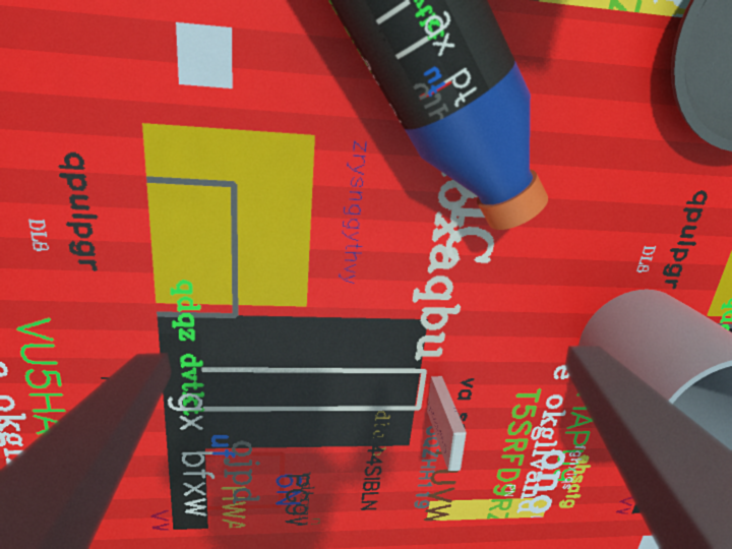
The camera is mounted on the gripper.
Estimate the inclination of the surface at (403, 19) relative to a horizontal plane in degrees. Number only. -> 21
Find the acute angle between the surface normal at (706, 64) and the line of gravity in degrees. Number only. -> 0
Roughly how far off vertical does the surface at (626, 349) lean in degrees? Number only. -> 2
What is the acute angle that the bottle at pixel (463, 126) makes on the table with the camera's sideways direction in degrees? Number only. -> 58
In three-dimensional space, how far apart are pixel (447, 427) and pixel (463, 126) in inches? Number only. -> 6
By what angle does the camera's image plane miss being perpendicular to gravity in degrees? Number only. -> 25
